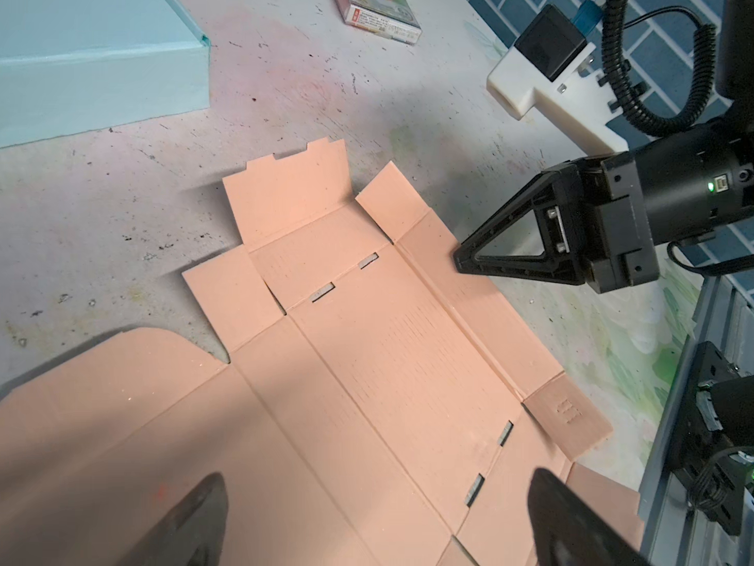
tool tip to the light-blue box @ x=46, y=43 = 0.243 metres
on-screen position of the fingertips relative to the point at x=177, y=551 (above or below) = above
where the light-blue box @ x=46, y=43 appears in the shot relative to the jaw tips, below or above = above
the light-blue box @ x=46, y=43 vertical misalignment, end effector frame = up: 0.111 metres
